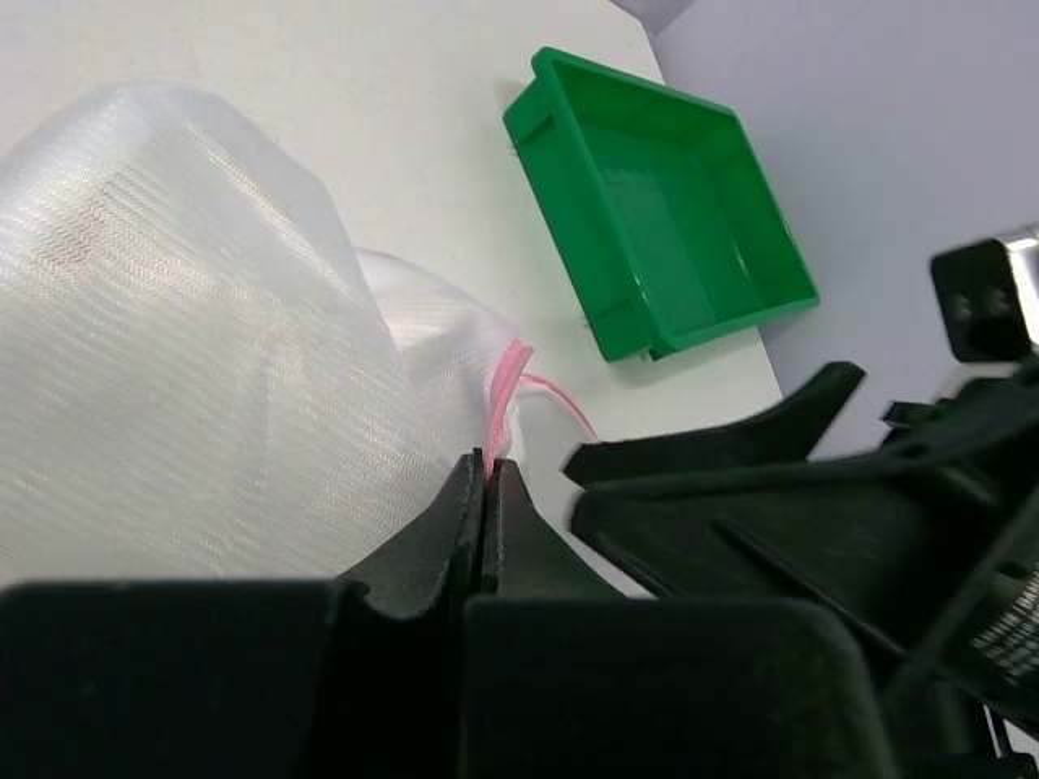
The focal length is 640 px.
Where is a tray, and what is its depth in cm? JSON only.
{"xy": [658, 203], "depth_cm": 64.6}
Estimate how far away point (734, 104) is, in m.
0.77
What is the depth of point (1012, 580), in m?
0.13
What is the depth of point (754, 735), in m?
0.03
